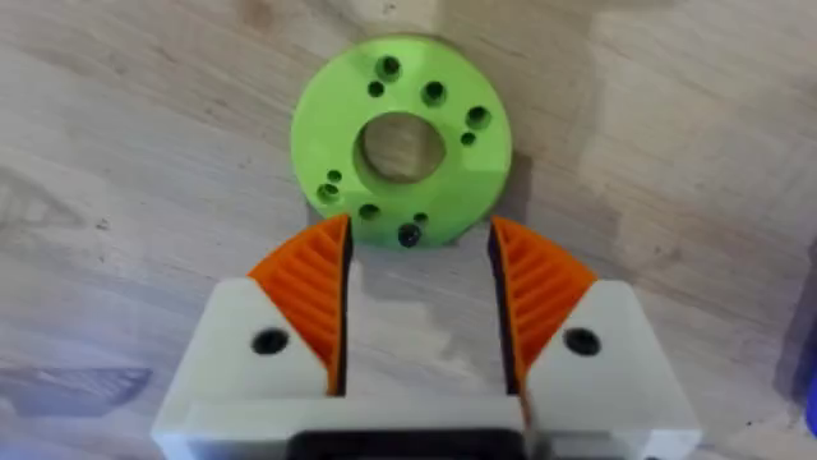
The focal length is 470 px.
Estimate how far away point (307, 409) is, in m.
0.099
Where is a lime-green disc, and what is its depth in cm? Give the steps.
Position in the image: (401, 74)
Edges: (324, 67), (477, 220)
Apparent span = √((477 − 324)² + (220 − 67)²) = 216 px
Actual span ≈ 8.5 cm
Distance from the camera = focal length × actual span ÷ apparent span = 470 × 8.5 ÷ 216 = 18.5 cm
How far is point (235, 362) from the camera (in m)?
0.114
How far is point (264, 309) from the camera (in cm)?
13.0
